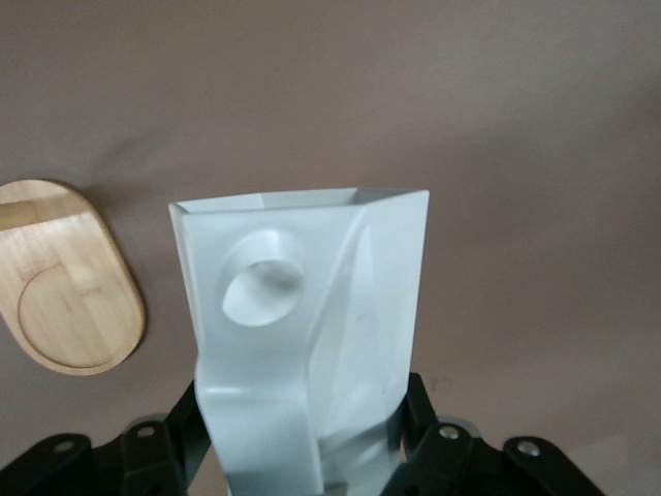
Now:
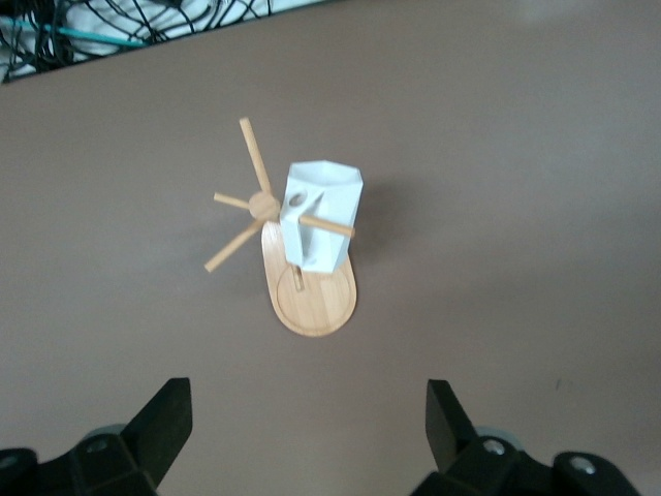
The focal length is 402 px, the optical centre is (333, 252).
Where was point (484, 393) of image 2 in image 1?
hidden
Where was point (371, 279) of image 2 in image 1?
[162, 284]
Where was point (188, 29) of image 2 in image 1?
out of view
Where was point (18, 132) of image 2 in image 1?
out of view
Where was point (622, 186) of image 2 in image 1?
[504, 110]
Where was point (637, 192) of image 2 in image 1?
[525, 117]
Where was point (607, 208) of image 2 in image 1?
[486, 144]
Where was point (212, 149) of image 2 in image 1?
out of view
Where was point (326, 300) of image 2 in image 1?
[99, 323]
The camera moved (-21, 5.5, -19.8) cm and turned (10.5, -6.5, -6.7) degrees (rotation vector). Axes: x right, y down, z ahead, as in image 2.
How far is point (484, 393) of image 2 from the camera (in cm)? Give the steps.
Same point in image 1: hidden, so can't triangulate
Depth ≈ 65.2 cm
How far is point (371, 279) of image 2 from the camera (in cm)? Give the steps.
Same point in image 1: (162, 284)
Lens distortion: small
With the camera's turn undone = (162, 284) rotated by (-10.5, 6.5, 6.7) degrees = (203, 339)
Disparity in x = 203 - 371 = -168 px
Pixels from centre = 203 - 333 = -130 px
Depth = (focal length · move right - pixels from centre · move ahead) / disparity = (402 · (-21) - (-130) · (-19.8)) / (-168) = (-8442 - 2574) / (-168) = -11016 / (-168) = 65.6 cm
